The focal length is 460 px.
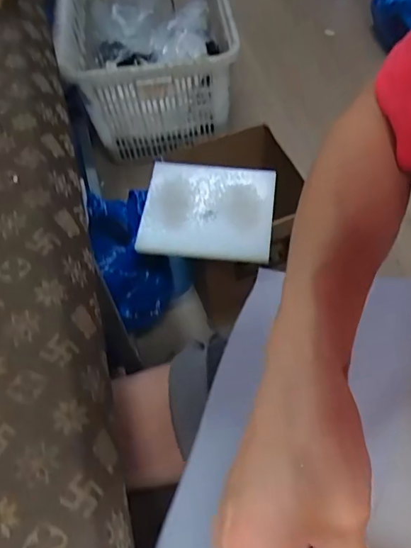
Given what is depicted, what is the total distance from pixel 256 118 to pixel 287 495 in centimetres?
152.2

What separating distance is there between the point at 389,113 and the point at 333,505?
246mm

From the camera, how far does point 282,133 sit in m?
1.674

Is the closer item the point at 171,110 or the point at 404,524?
the point at 404,524

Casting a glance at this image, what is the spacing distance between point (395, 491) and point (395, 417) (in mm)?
59

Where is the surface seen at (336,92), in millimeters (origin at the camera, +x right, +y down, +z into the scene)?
(503, -691, 1758)

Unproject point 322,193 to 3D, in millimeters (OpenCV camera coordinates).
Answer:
(81, -56, 317)

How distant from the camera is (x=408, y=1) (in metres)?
1.442

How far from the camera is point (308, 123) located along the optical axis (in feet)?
5.564

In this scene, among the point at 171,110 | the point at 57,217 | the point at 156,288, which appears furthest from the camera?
the point at 171,110

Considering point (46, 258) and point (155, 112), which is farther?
point (155, 112)

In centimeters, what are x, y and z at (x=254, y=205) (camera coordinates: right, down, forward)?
(9.2, -12.7, 86.0)

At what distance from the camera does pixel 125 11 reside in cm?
139.1

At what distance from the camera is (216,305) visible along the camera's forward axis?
111.9 cm

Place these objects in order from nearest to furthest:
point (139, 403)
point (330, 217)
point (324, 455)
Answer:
point (324, 455), point (330, 217), point (139, 403)

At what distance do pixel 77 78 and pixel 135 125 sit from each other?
198 mm

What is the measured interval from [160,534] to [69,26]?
129.5 centimetres

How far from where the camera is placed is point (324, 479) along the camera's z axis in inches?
7.79

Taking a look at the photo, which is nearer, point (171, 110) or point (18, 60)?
point (18, 60)

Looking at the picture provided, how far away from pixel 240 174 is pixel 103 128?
54.3 cm

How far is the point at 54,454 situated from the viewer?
0.283 m

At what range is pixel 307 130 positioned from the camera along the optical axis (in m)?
1.709

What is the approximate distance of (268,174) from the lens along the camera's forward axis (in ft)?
2.923
